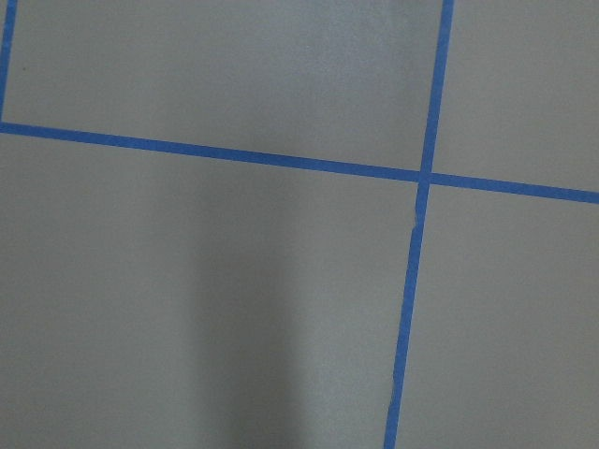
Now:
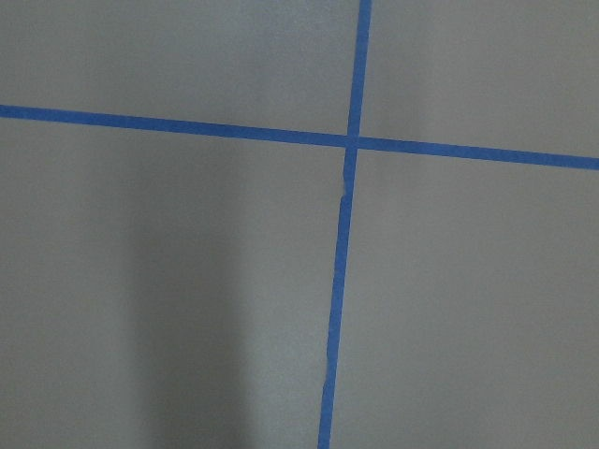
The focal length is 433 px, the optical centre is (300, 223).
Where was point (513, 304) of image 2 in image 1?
[577, 339]
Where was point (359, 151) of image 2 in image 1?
[432, 186]
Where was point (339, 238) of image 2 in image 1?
[408, 267]
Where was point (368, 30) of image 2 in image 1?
[443, 75]
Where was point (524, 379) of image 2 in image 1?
[586, 414]
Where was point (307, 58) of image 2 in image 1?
[385, 99]
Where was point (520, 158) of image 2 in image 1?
[587, 198]
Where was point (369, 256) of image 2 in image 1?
[436, 285]
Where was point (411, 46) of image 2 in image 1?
[483, 90]
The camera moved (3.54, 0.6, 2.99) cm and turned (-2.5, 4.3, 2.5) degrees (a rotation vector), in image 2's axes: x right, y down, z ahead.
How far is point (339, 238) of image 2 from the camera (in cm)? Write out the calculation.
Same point in image 1: (408, 267)
Lens distortion: small
Corrected for the turn = (408, 267) rotated by (2.5, -4.3, -2.5) degrees = (375, 243)
Parallax in x = 375 - 339 = 36 px
Pixels from centre = 375 - 300 = 75 px
Depth = (focal length * move right - pixels from centre * move ahead) / parallax = (433 * 3.54 - 75 * 2.99) / 36 = (1532.82 - 224.25) / 36 = 1308.57 / 36 = 36.3 cm
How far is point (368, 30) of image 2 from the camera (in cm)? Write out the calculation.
Same point in image 1: (443, 75)
Lens distortion: small
Corrected for the turn = (443, 75) rotated by (2.5, -4.3, -2.5) degrees = (403, 52)
Parallax in x = 403 - 368 = 35 px
Pixels from centre = 403 - 300 = 103 px
Depth = (focal length * move right - pixels from centre * move ahead) / parallax = (433 * 3.54 - 103 * 2.99) / 35 = (1532.82 - 307.97) / 35 = 1224.85 / 35 = 35.0 cm
